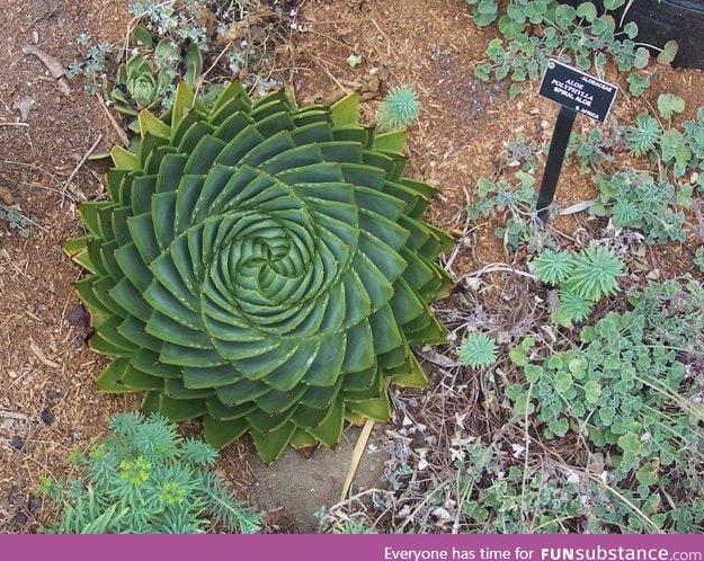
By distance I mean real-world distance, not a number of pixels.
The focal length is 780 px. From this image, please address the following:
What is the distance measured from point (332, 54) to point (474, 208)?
0.80m

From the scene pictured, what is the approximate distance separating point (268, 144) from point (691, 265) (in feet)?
5.24

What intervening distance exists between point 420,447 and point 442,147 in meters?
1.08

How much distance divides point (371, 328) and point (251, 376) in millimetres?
364

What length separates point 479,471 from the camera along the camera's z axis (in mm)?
2517

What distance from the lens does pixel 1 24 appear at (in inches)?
107

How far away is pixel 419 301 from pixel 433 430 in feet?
2.02

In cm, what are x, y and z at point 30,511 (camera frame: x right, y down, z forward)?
(-97, 70, 236)

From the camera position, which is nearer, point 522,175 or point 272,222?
point 272,222

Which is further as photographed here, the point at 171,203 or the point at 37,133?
the point at 37,133

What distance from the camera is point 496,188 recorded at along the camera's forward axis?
277cm

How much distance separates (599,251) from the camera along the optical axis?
254 cm

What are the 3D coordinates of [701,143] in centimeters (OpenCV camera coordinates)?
(124, -48, 277)

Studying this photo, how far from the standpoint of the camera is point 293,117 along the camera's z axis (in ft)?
7.37

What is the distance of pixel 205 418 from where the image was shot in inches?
90.7

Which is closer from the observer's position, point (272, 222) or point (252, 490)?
point (272, 222)

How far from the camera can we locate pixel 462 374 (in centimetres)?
269

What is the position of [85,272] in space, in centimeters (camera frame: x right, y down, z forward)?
(-89, -3, 260)

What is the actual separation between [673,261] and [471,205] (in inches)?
29.7

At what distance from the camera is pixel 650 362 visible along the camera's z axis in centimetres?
259

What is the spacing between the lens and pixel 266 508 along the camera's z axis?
258cm
